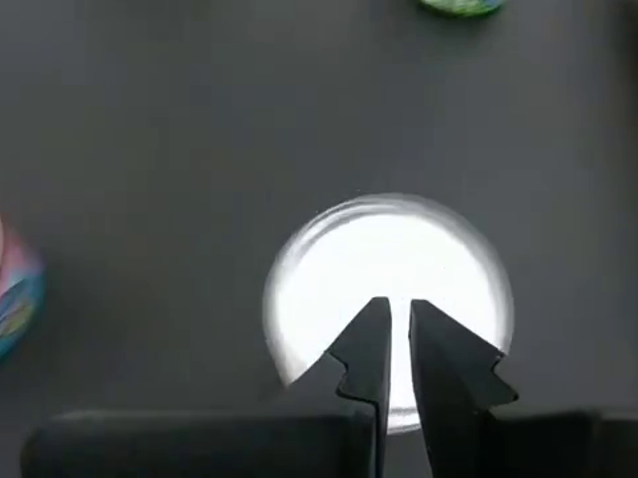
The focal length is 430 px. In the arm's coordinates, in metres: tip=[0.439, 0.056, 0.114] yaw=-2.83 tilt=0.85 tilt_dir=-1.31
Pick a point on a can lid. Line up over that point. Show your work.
Can lid: pixel (387, 284)
Where the gripper would land: (369, 389)
Offset right in the picture ~ 0.002 m
Offset up in the picture ~ 0.025 m
Picture right, in the arm's axes = (cos(yaw), sin(yaw)) = (cos(-2.83), sin(-2.83)) = (-0.952, -0.307)
Picture up, in the arm's axes = (-sin(yaw), cos(yaw)) = (0.307, -0.952)
Move = offset right * picture right + offset up * picture up = 0.002 * (-0.952, -0.307) + 0.025 * (0.307, -0.952) = (0.006, -0.024) m
Goal = tip + move = (0.439, 0.056) + (0.006, -0.024) = (0.445, 0.032) m
Distance to move = sqrt(0.006**2 + (-0.024)**2) = 0.025 m
Lined up already (within 0.02 m)? 0.025 >= 0.02, so no
